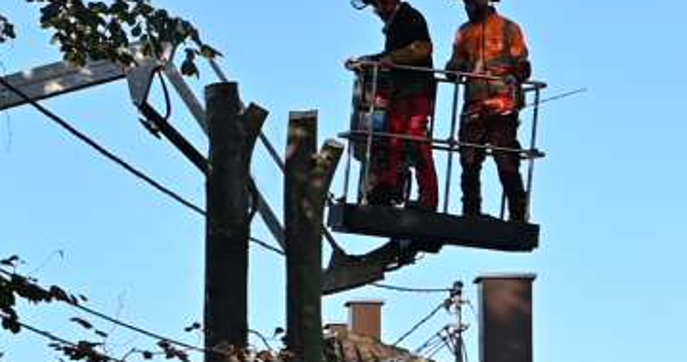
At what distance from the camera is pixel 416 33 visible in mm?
13564

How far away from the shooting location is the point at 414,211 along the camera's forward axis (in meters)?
13.3

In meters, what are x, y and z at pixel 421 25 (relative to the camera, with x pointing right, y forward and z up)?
(0.43, 13.59, 0.85)

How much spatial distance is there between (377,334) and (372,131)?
60.6 ft

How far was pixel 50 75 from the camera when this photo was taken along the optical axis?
15.9m

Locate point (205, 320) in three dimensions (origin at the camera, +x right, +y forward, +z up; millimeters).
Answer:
(-619, 11126, -628)

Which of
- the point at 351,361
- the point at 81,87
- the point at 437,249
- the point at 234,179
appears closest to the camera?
the point at 234,179

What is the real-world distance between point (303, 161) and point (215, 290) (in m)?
0.70

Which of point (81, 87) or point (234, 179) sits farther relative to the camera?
point (81, 87)

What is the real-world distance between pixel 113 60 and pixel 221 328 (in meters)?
2.64

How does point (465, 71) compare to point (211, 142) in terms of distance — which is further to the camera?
point (465, 71)

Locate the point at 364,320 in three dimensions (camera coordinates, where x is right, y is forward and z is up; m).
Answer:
(0.27, 31.84, -1.79)

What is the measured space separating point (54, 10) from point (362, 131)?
181cm

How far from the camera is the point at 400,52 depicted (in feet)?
44.3

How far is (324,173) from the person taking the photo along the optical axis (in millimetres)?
11228

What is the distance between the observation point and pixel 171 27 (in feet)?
42.1

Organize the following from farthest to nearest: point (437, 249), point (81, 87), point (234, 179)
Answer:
point (81, 87) > point (437, 249) > point (234, 179)

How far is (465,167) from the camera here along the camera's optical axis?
13.8m

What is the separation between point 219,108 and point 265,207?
110 inches

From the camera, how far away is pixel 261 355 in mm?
10926

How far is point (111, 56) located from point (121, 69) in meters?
2.21

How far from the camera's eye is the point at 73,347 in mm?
11636
